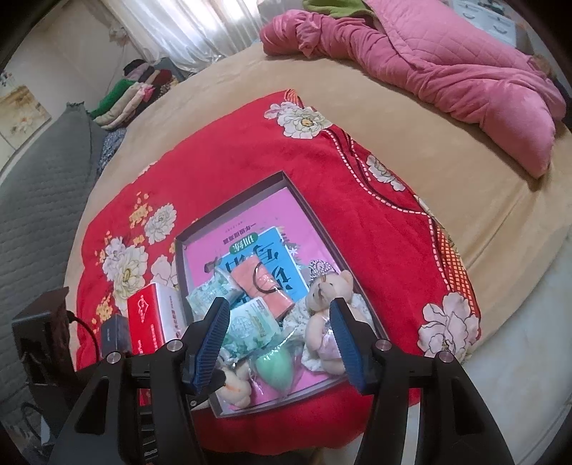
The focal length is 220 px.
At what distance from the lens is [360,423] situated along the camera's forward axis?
0.601 feet

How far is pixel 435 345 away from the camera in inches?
7.34

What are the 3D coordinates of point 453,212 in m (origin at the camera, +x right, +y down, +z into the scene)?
(0.246, -0.046, 0.245)

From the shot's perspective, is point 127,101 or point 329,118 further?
point 127,101

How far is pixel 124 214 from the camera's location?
0.538 meters

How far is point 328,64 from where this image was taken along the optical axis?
1.888 feet

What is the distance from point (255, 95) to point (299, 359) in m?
0.730

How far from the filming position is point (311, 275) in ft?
0.755

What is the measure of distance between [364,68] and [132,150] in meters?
1.049

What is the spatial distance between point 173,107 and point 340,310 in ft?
4.152

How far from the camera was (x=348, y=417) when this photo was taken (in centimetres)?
19.0

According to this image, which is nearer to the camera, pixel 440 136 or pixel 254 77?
pixel 440 136

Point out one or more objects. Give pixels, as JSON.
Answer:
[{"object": "pink quilt", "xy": [447, 75]}, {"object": "bear", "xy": [324, 315]}]

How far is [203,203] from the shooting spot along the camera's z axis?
424 mm

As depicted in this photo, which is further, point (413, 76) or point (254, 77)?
point (254, 77)

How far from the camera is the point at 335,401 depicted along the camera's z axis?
20.2cm

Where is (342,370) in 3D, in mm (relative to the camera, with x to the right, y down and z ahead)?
(60, 123, 186)

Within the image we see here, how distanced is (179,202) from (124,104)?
1.623 m
